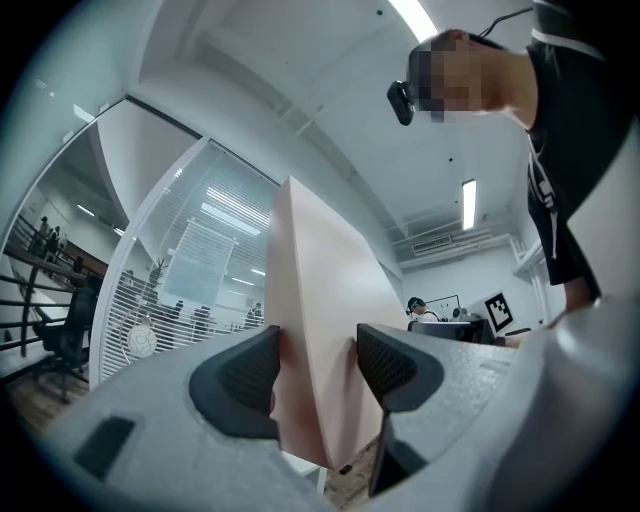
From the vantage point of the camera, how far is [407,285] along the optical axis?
358.5 centimetres

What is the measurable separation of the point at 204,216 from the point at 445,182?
3.263 meters

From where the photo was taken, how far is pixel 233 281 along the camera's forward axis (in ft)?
2.814

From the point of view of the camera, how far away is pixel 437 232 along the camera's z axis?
303.0cm

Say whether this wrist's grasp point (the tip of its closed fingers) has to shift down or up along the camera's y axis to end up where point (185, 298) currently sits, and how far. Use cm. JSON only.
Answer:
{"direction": "down", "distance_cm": 19.0}

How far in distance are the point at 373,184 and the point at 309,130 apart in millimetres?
1292

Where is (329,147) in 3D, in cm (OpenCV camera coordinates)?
(13.1, -154.9, 194.6)

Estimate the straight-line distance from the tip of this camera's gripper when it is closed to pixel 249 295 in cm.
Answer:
95.4

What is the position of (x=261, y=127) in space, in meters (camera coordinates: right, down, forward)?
(-0.617, -1.315, 1.248)

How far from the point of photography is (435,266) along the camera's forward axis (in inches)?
130.80

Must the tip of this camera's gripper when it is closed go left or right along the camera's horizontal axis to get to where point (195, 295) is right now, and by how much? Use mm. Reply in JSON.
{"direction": "left", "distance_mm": 695}

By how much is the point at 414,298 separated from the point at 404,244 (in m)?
2.057

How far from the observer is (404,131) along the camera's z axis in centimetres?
149.0

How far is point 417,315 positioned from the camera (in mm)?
1835

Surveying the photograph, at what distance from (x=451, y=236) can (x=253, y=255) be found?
12.729ft

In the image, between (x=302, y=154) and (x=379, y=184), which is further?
(x=379, y=184)

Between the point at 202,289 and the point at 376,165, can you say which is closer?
the point at 202,289

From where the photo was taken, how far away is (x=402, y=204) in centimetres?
260.1

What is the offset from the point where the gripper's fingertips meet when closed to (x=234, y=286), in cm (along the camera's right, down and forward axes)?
(-54.3, 15.5, 74.4)

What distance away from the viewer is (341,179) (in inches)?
90.53

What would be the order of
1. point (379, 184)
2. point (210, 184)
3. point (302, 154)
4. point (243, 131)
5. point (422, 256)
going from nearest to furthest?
1. point (210, 184)
2. point (243, 131)
3. point (302, 154)
4. point (379, 184)
5. point (422, 256)

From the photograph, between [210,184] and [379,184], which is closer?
[210,184]

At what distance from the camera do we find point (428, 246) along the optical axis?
3009 millimetres

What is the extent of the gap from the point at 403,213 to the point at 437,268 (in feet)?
5.964

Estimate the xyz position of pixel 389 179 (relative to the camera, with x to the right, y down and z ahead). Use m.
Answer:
(1.115, -1.193, 2.179)

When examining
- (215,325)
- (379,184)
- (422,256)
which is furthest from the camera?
(422,256)

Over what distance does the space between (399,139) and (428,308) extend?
7.723 feet
